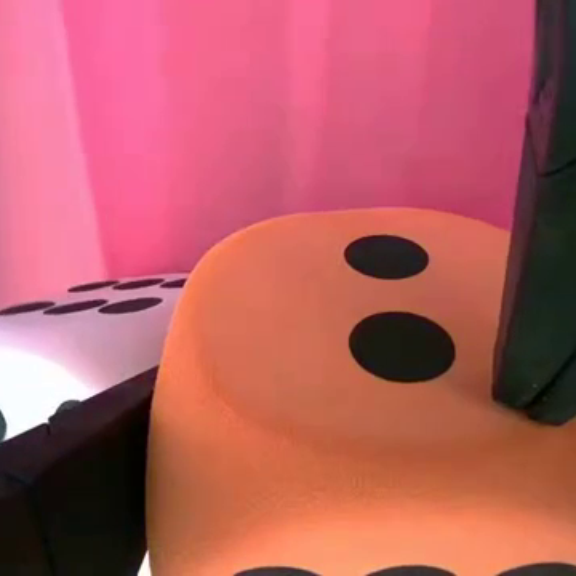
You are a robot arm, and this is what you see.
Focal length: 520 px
Pulled directly away from the camera, would the pink die at column 21, row 360 lead the way ahead of the orange die at column 370, row 418?
Answer: Yes
If a tool sweeps the pink die at column 21, row 360 leftward in the camera image, does the pink die at column 21, row 360 get closer to the orange die at column 370, row 418?
Answer: No
If things can only be pushed rightward in the camera's view, which of the orange die at column 370, row 418 or the pink die at column 21, row 360 should be pushed to widen the gap between them?
Answer: The orange die
If the camera's near clipping plane were pushed steadily outward, which of the orange die at column 370, row 418 or the pink die at column 21, row 360 would get clipped first?
Answer: The orange die
